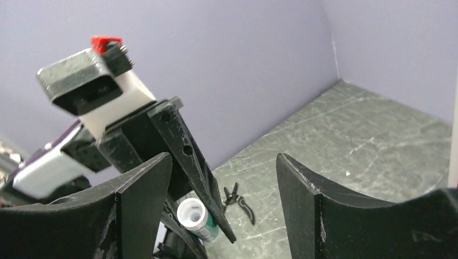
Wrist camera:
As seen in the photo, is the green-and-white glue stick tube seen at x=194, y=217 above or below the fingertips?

Below.

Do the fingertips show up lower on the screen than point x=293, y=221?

No.

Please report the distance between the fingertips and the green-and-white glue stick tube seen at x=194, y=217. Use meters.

Roughly 0.064 metres.

